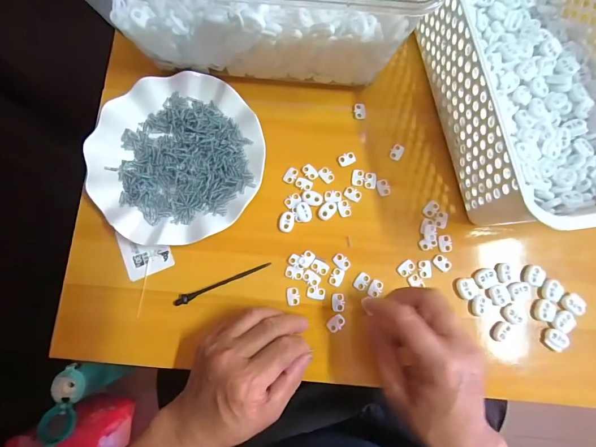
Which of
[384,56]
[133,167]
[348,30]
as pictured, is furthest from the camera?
[133,167]

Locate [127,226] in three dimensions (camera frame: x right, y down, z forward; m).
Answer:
(-0.176, 0.003, 0.334)

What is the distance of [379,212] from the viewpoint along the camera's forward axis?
1.166ft

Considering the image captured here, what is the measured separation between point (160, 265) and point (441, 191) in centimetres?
31.7

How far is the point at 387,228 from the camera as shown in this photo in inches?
13.89

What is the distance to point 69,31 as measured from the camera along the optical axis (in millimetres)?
599

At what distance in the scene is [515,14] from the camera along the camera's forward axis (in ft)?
1.201

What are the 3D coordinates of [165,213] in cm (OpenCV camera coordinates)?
(-14.0, -1.1, 34.2)

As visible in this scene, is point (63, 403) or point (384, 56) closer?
point (384, 56)

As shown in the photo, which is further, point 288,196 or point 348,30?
point 288,196

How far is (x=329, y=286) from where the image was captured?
1.118 feet

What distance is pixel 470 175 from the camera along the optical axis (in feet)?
1.059

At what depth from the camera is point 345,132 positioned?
0.372 metres

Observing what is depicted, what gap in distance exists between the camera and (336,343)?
0.331 m

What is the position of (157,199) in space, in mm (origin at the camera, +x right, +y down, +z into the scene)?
(-150, -26, 345)

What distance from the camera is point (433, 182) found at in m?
0.361

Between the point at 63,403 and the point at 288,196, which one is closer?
the point at 288,196

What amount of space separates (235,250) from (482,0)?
0.396 m

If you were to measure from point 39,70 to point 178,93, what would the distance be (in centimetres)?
40.8

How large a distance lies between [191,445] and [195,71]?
366mm

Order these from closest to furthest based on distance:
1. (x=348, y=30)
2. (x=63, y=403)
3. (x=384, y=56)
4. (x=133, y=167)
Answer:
(x=348, y=30) < (x=384, y=56) < (x=133, y=167) < (x=63, y=403)

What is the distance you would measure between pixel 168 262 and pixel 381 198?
0.241 meters

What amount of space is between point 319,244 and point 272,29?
0.208 metres
